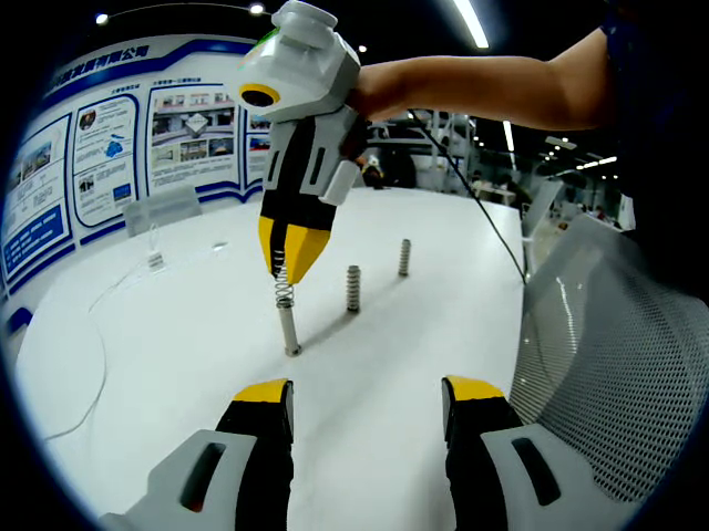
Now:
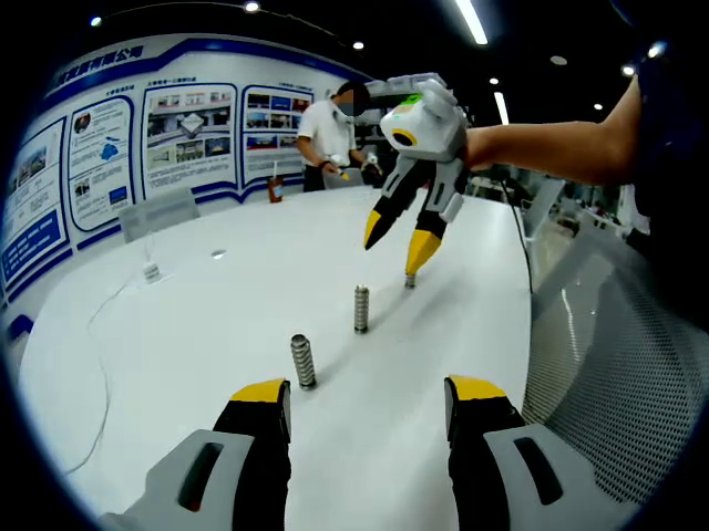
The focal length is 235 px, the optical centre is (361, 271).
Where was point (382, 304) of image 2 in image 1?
[375, 288]
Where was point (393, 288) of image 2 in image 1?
[386, 275]
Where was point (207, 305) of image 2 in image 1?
[208, 289]
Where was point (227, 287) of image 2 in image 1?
[228, 273]
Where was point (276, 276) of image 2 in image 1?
hidden
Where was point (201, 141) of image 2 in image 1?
[205, 140]
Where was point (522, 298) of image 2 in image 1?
[514, 287]
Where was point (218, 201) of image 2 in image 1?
[221, 201]
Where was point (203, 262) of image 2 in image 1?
[204, 254]
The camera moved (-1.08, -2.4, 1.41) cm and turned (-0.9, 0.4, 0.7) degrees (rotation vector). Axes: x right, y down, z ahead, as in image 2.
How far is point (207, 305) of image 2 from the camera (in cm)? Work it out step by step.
Same point in image 1: (208, 289)
Lens distortion: too large to triangulate
Depth by eye ≈ 28.8 cm
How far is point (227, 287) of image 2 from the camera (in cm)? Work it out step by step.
Same point in image 1: (228, 273)
Lens distortion: too large to triangulate
Depth by eye ≈ 33.7 cm
